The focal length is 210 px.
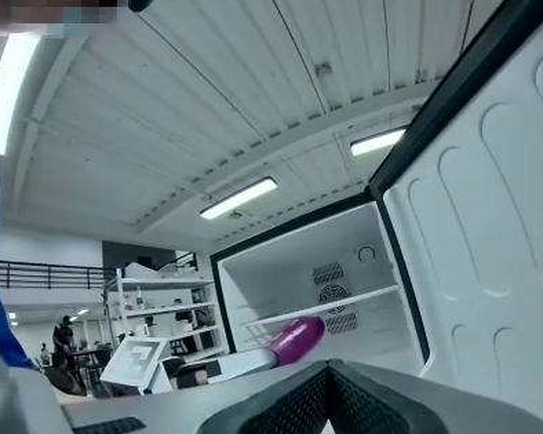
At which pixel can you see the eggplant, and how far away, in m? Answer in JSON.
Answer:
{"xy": [294, 339], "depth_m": 0.224}

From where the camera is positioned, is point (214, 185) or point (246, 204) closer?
point (214, 185)

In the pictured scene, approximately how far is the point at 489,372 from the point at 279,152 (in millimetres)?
2470

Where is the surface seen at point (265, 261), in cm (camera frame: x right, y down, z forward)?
(-1.7, 10.8, 51.5)

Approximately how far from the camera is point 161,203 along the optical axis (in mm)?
3166

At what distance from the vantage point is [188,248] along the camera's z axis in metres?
4.42

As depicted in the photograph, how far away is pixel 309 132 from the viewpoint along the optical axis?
222.1cm

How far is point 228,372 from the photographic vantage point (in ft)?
0.57

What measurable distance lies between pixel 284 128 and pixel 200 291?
3525 millimetres

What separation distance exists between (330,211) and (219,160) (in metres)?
2.48

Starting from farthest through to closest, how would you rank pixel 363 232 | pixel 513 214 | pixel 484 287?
pixel 363 232 → pixel 484 287 → pixel 513 214

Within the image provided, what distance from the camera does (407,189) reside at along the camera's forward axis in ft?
0.74

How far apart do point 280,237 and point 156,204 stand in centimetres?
327.2

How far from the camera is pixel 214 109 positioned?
77.37 inches

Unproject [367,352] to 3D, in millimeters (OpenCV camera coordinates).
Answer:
(239, 355, 432)

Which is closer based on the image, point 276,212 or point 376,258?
point 376,258

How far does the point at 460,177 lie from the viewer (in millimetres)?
142

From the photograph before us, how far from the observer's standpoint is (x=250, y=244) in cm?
45.1
